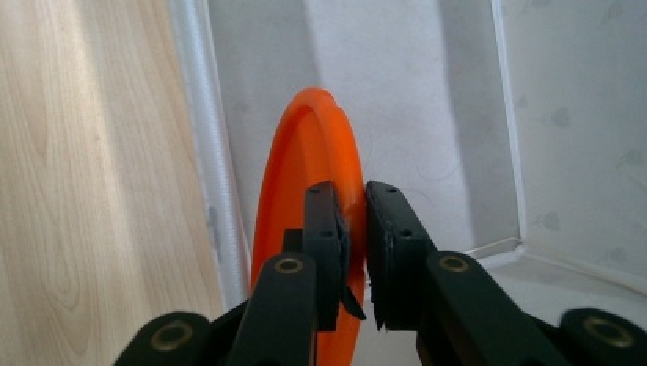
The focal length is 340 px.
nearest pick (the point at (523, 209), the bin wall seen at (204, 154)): The bin wall seen at (204, 154).
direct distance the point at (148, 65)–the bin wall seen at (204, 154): 8cm.
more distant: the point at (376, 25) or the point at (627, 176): The point at (376, 25).
